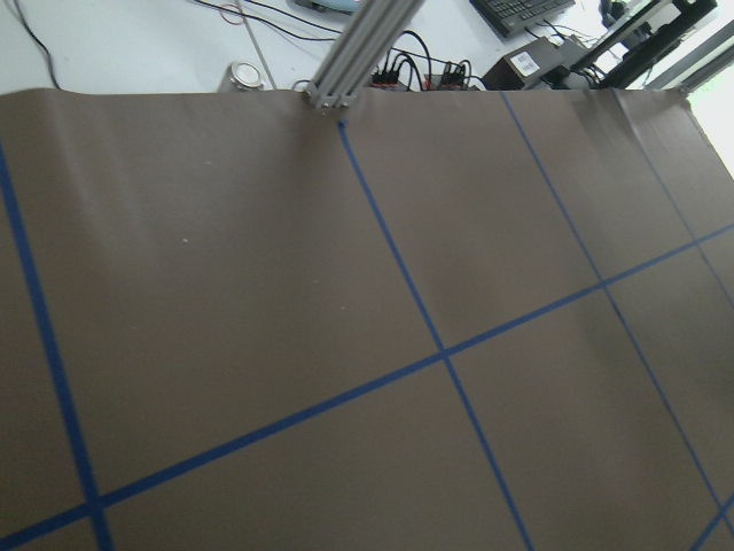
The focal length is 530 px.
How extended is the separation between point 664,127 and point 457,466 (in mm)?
1119

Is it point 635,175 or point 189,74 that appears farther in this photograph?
point 635,175

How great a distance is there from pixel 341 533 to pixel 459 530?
0.145 meters

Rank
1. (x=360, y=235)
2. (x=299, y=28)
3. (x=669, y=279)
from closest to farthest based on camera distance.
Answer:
(x=360, y=235), (x=299, y=28), (x=669, y=279)

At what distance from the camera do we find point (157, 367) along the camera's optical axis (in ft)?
1.605

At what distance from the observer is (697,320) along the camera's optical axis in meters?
1.027

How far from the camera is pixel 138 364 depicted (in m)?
0.482

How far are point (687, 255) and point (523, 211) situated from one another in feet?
1.566

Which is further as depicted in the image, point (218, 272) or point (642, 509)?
point (642, 509)

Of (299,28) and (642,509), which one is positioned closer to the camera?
(642,509)

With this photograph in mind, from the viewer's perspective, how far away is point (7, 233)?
470 mm

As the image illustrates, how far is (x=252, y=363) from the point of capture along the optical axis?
21.14 inches

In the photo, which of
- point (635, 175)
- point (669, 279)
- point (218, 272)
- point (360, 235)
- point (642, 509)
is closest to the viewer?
point (218, 272)

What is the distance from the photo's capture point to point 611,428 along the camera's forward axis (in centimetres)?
77.3

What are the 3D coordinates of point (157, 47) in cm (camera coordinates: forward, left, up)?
(75.7, 29.8, 32.8)

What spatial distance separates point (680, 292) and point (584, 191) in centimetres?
28.1

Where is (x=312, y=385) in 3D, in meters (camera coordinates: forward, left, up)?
(0.561, 0.057, -0.113)

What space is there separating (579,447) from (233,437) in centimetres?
48.1

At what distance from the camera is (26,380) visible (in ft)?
1.423

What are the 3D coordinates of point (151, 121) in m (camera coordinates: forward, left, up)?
(0.591, 0.239, 0.174)

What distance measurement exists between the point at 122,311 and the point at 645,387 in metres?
0.778

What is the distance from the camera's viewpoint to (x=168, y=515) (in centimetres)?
44.6

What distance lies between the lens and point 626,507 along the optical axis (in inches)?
28.58
